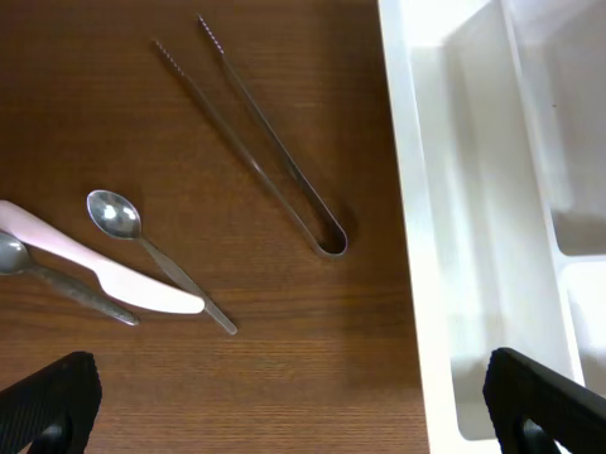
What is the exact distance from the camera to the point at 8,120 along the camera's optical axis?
31.2 centimetres

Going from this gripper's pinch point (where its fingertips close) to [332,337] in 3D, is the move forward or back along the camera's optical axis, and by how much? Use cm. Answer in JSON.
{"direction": "forward", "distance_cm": 19.1}

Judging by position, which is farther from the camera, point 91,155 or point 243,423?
point 91,155

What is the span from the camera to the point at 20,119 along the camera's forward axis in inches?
12.29

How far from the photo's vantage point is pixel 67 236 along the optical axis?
0.292 meters

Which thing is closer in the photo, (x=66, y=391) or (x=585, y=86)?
(x=66, y=391)

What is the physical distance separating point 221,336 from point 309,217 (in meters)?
0.105

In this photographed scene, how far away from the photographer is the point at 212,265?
293mm

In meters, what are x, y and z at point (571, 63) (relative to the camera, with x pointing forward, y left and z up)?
(0.330, -0.215, 0.131)

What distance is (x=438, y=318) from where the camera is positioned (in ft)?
0.803

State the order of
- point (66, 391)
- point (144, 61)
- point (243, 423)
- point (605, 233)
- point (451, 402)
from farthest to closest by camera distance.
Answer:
point (144, 61)
point (605, 233)
point (243, 423)
point (451, 402)
point (66, 391)

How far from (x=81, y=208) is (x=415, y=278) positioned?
24.1 centimetres

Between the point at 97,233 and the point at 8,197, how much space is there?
75 mm

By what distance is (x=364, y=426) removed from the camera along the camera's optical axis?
0.897 ft

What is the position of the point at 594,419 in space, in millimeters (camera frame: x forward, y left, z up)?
(64, -45, -30)

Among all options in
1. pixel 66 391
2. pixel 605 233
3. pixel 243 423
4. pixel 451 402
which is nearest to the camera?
pixel 66 391

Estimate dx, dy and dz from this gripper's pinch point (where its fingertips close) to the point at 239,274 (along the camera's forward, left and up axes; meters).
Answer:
(0.198, 0.043, 0.000)

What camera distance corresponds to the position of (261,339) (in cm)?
28.3

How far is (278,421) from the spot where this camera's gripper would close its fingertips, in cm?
20.1

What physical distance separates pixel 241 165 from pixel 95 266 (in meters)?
0.128

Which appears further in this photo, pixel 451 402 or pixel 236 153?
pixel 236 153

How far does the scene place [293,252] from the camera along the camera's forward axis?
0.298 meters

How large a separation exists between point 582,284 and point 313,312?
19.8 cm

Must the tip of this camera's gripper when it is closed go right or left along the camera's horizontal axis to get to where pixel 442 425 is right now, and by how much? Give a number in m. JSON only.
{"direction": "right", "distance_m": 0.081}

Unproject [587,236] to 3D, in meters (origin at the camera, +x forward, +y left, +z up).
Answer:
(0.309, -0.214, -0.007)

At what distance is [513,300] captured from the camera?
28.7cm

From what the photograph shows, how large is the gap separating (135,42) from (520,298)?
35.3 cm
